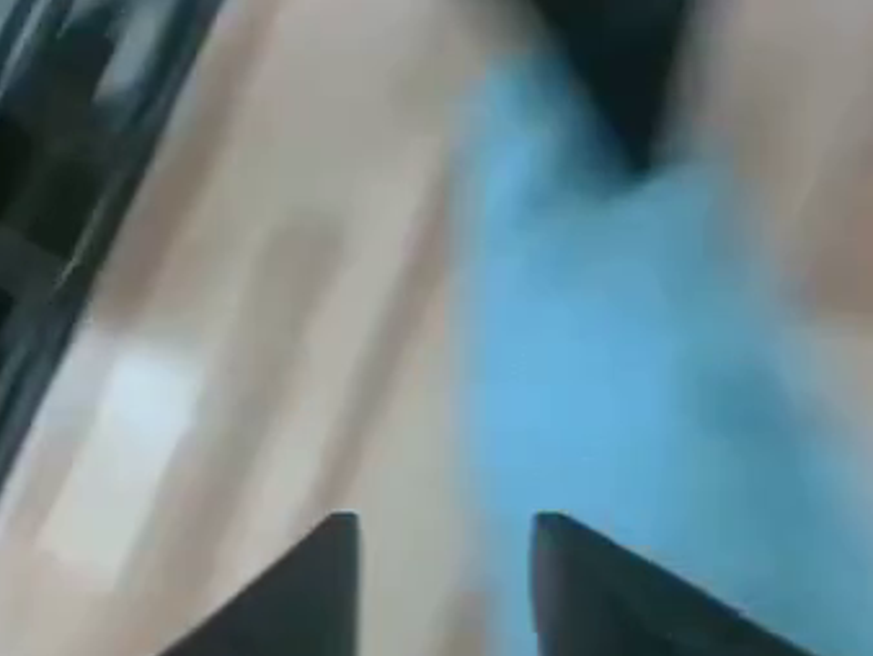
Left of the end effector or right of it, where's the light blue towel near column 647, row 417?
right
